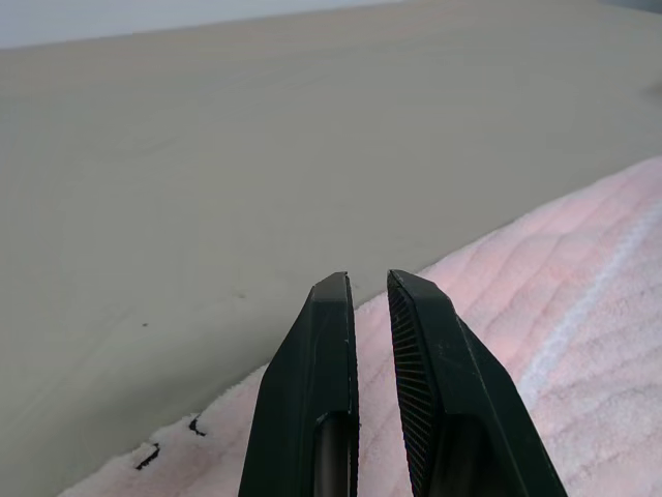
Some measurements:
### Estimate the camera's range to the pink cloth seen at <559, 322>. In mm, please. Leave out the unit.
161

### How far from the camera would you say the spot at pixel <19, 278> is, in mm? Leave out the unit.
198

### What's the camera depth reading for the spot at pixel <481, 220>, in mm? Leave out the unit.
226

